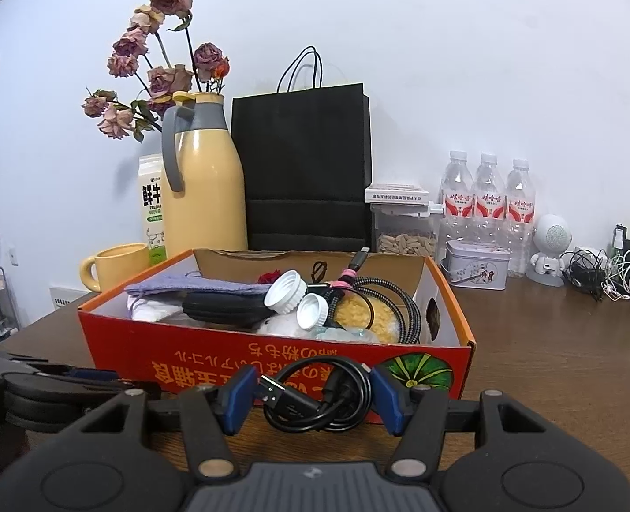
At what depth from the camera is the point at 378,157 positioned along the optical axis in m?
0.621

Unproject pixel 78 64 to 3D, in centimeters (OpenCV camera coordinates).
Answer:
(-77.6, -67.6, 74.1)

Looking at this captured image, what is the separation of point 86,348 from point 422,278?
419 millimetres

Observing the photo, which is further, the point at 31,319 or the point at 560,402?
the point at 31,319

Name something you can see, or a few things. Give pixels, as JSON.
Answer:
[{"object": "coiled black cable", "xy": [311, 404]}]

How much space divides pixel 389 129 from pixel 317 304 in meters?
0.467

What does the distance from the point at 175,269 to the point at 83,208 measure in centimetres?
75.1

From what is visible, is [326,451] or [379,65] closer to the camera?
[326,451]

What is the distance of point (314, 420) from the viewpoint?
12.5cm

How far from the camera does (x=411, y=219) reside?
1.645ft

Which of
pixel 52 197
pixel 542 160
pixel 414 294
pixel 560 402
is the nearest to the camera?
pixel 560 402

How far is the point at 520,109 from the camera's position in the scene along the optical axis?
515 mm

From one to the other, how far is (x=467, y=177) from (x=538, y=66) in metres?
0.320

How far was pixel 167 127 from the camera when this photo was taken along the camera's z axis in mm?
396

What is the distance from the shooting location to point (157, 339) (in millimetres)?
223

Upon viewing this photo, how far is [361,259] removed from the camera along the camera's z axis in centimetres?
31.0

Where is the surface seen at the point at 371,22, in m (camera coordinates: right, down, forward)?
(0.115, -0.489, 0.546)

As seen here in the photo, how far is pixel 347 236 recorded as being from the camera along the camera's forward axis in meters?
0.550
